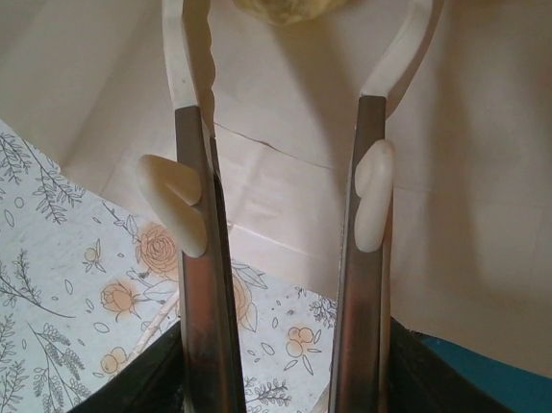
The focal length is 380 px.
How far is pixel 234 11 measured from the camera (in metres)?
0.204

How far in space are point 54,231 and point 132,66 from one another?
107 mm

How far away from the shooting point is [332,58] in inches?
7.77

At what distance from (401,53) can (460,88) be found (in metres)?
0.105

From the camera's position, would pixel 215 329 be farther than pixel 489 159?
No

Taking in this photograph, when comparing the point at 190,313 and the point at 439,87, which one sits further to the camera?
the point at 439,87

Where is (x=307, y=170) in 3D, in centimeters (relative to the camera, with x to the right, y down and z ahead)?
(1.7, -1.9, 20.2)

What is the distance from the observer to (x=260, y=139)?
0.204 m

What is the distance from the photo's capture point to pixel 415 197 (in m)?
0.191

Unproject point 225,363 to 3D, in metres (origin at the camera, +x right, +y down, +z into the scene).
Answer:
(-0.010, 0.032, 0.075)

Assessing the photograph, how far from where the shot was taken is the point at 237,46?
205 millimetres

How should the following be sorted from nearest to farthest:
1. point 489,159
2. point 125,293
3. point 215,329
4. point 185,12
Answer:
point 215,329
point 185,12
point 489,159
point 125,293

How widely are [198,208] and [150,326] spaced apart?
0.501ft

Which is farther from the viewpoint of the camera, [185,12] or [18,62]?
[18,62]

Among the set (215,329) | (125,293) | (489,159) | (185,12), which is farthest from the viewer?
(125,293)

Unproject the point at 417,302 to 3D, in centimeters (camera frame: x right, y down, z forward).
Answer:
(7.3, 4.9, 19.1)

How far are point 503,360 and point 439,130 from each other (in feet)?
0.392

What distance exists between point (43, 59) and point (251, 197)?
0.497 feet

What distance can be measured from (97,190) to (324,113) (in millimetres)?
137

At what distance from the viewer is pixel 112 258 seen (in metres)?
0.214

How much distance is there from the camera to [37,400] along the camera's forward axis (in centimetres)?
21.7

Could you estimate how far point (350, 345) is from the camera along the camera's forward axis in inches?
2.92

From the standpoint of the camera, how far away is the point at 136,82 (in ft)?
0.699
